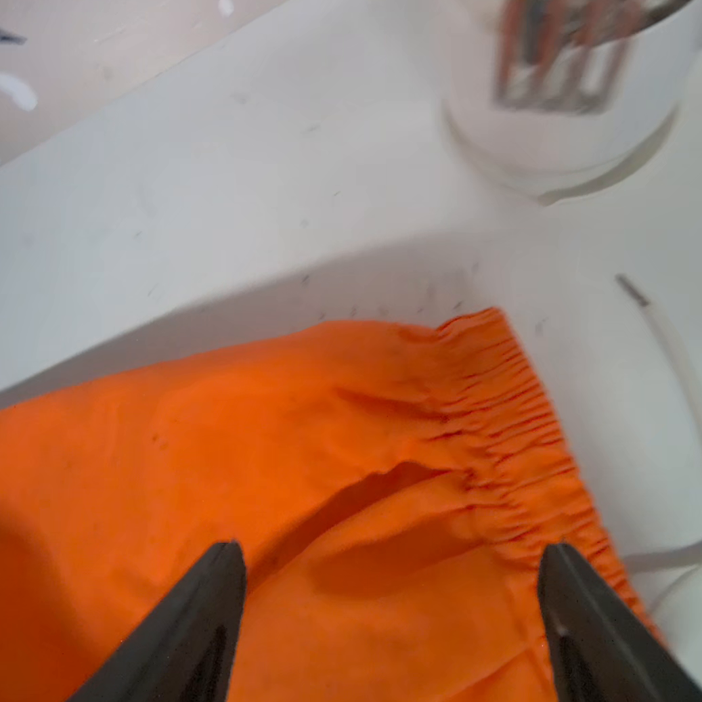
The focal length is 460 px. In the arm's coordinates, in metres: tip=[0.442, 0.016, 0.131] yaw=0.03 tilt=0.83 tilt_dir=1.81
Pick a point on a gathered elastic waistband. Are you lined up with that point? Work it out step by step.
Gathered elastic waistband: at (509, 438)
Spot straight below the gripper: (436, 528)
Offset right in the image: about 0.030 m
Offset up in the image: about 0.030 m
Image right, in the arm's axes = (cos(yaw), sin(yaw)) = (cos(0.03), sin(0.03)) = (1.000, 0.030)
Image up, in the arm's axes = (-sin(yaw), cos(yaw)) = (-0.030, 1.000)
Move = offset right * image right + offset up * image up = 0.030 * (1.000, 0.030) + 0.030 * (-0.030, 1.000) = (0.029, 0.031) m
Target = tip + move = (0.442, 0.016) + (0.029, 0.031) = (0.471, 0.047) m
Distance to move = sqrt(0.029^2 + 0.031^2) = 0.042 m
Lined up (within 0.02 m)? 0.042 >= 0.02, so no
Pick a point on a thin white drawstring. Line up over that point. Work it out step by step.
Thin white drawstring: at (699, 410)
Spot straight below the gripper: (436, 528)
Offset right in the image: about 0.112 m
Offset up in the image: about 0.044 m
Image right, in the arm's axes = (cos(yaw), sin(yaw)) = (cos(0.03), sin(0.03)) = (1.000, 0.030)
Image up, in the arm's axes = (-sin(yaw), cos(yaw)) = (-0.030, 1.000)
Move = offset right * image right + offset up * image up = 0.112 * (1.000, 0.030) + 0.044 * (-0.030, 1.000) = (0.111, 0.047) m
Target = tip + move = (0.442, 0.016) + (0.111, 0.047) = (0.553, 0.063) m
Distance to move = sqrt(0.111^2 + 0.047^2) = 0.121 m
Lined up before moving (within 0.02 m)? 0.121 >= 0.02, so no
